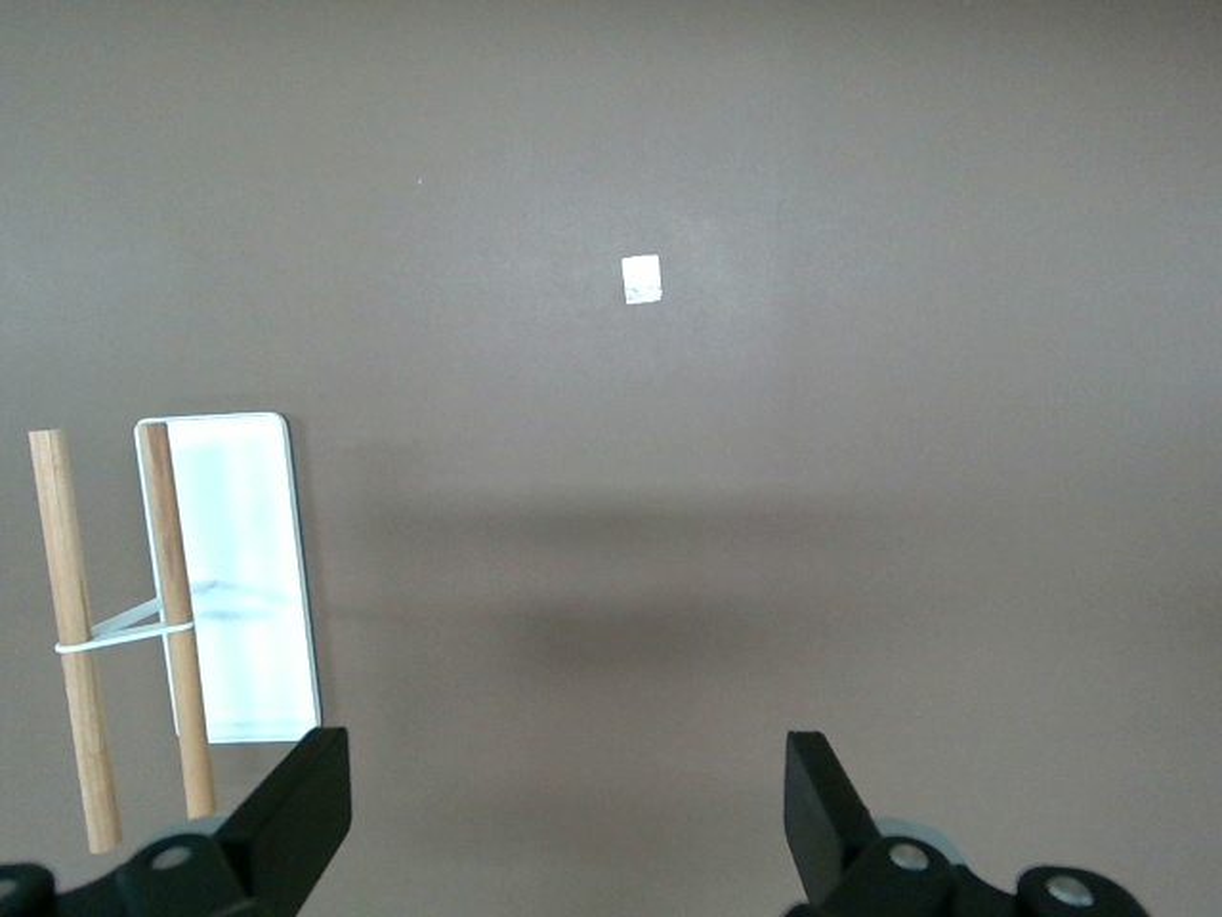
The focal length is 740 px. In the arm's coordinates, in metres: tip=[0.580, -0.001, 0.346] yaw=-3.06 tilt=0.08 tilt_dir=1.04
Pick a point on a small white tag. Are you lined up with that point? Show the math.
Small white tag: pixel (644, 281)
Going straight down, the gripper lands at: (626, 477)
Offset right in the image ~ 0.014 m
Offset up in the image ~ 0.133 m
Image right, in the arm's axes = (cos(yaw), sin(yaw)) = (cos(-3.06), sin(-3.06)) = (-0.997, -0.082)
Image up, in the arm's axes = (-sin(yaw), cos(yaw)) = (0.082, -0.997)
Move = offset right * image right + offset up * image up = 0.014 * (-0.997, -0.082) + 0.133 * (0.082, -0.997) = (-0.003, -0.134) m
Target = tip + move = (0.580, -0.001) + (-0.003, -0.134) = (0.577, -0.135) m
Length of the move = sqrt((-0.003)**2 + (-0.134)**2) = 0.134 m
Lined up (within 0.02 m)? 0.134 >= 0.02, so no
